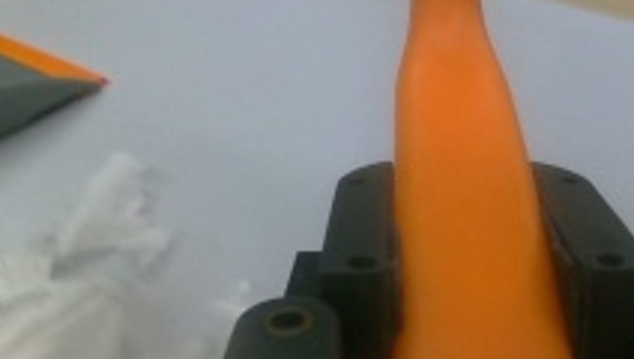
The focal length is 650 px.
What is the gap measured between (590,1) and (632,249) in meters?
0.33

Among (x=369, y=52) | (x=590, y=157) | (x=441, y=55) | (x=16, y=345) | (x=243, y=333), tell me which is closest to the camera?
(x=243, y=333)

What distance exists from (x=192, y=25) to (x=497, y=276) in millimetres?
272

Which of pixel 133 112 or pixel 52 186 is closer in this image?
pixel 52 186

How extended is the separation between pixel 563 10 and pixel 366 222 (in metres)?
0.27

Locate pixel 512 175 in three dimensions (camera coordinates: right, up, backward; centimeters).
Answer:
(2.7, 0.1, -8.7)

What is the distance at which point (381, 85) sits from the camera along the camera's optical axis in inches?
10.76

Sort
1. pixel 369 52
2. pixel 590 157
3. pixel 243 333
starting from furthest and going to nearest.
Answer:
1. pixel 369 52
2. pixel 590 157
3. pixel 243 333

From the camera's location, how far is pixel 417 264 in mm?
84

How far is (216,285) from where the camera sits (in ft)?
0.65

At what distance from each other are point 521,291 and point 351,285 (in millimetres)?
22

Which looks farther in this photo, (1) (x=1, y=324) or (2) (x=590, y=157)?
(2) (x=590, y=157)

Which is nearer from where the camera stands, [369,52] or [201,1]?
[369,52]

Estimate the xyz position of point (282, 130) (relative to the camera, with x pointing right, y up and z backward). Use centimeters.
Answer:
(-1.2, 1.9, -25.6)

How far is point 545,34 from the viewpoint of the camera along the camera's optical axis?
0.977 feet

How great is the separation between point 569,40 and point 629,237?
0.784ft

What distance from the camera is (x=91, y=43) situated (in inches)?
12.48

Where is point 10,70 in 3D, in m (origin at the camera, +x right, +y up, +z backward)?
(-0.127, 0.046, -0.290)

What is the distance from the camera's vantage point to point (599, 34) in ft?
0.97

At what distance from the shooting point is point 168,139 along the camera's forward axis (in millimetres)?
257

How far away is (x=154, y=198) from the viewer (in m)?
0.23

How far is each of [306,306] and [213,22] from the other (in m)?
0.27

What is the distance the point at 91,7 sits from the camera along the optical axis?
0.35 metres
